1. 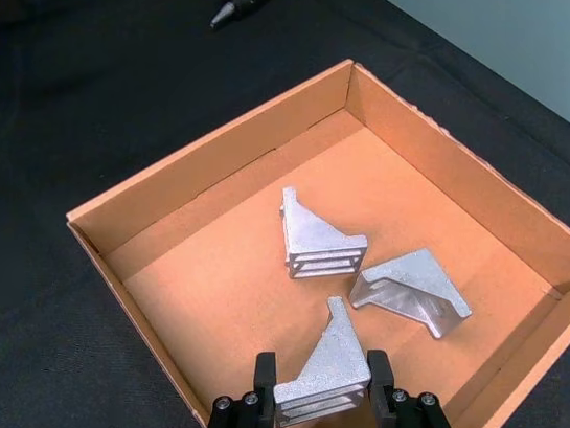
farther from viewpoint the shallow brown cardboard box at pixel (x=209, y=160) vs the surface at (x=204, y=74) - The surface at (x=204, y=74)
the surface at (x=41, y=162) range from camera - 27 centimetres
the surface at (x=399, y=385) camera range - 21 centimetres
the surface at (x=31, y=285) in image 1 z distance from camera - 23 centimetres
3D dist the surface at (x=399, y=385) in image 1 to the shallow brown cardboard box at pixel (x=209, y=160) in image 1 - 16 centimetres
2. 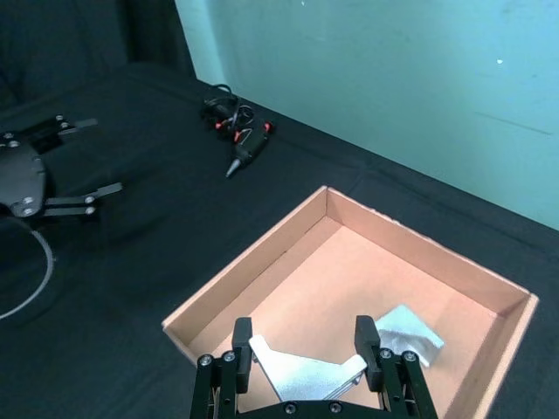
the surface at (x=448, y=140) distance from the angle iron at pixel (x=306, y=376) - 64 centimetres
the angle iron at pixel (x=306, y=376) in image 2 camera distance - 14 centimetres
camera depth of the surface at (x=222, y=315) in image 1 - 22 centimetres
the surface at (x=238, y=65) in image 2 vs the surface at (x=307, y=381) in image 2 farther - The surface at (x=238, y=65) in image 2
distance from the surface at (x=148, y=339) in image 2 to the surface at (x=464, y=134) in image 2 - 62 centimetres
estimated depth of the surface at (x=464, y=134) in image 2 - 63 centimetres
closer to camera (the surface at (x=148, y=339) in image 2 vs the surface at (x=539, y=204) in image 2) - The surface at (x=148, y=339) in image 2
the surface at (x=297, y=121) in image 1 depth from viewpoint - 28 centimetres
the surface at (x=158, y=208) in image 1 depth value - 24 centimetres
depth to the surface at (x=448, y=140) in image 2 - 66 centimetres
